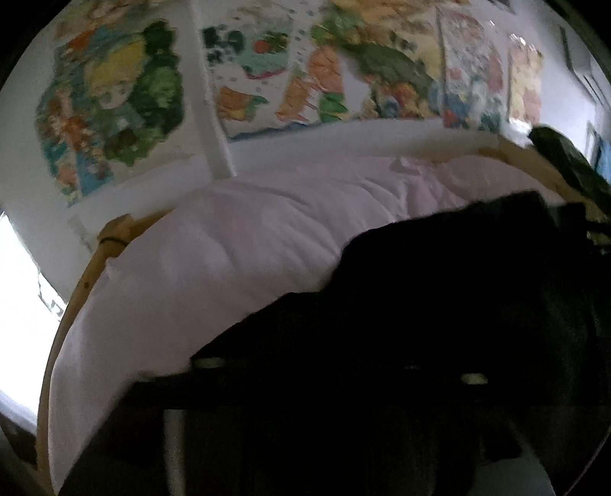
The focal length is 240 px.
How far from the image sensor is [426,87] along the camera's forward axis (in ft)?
1.316

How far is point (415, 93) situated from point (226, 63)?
425 mm

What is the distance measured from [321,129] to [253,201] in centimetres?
24.6

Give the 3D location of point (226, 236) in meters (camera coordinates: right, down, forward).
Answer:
(-0.107, -0.026, 0.295)

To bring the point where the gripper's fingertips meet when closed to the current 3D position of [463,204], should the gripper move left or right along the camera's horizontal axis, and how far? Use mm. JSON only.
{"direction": "right", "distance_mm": 292}

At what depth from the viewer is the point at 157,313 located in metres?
0.205

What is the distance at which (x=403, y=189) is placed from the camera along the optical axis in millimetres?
389

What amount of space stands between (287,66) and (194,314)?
1.511 ft

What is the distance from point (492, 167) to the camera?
380mm

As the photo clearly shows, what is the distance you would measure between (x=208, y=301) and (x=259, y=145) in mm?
359

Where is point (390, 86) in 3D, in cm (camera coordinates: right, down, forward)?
(18.6, -38.3, 40.0)

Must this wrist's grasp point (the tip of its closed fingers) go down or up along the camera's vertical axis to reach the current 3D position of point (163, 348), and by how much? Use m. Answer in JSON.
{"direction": "down", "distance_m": 0.052}

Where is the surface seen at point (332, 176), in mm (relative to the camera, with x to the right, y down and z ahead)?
(46, -143, 405)

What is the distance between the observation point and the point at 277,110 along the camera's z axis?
403mm

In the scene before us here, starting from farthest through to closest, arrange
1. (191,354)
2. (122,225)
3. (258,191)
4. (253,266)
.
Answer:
(122,225) → (258,191) → (253,266) → (191,354)

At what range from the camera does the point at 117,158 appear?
0.374 m

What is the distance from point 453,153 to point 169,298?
723mm

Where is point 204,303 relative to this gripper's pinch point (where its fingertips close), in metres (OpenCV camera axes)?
(-0.109, 0.016, 0.095)

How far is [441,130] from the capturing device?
479 mm

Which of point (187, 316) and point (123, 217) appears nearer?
point (187, 316)

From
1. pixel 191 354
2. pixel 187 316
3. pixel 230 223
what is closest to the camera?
pixel 191 354

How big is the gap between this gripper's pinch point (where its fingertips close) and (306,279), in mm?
138

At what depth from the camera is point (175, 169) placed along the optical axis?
0.440m

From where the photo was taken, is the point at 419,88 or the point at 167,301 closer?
the point at 167,301

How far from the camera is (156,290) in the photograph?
0.228 metres

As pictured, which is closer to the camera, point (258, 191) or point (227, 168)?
point (258, 191)

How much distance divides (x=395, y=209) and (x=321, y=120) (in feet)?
0.822
